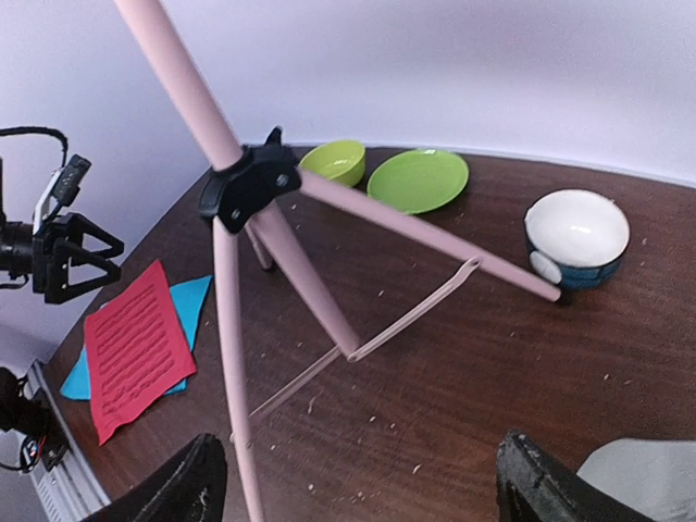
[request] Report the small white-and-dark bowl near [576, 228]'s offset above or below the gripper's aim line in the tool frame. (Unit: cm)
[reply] The gripper should go 3 centimeters down.
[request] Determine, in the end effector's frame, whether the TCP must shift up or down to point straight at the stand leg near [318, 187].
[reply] It's up.
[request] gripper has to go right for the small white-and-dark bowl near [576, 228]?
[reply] yep
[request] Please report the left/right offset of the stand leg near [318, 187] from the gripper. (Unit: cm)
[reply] 2 centimeters left.
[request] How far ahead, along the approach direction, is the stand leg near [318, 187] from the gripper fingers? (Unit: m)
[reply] 0.14 meters more.
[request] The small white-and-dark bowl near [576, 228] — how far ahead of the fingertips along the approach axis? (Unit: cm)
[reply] Around 28 centimeters to go.
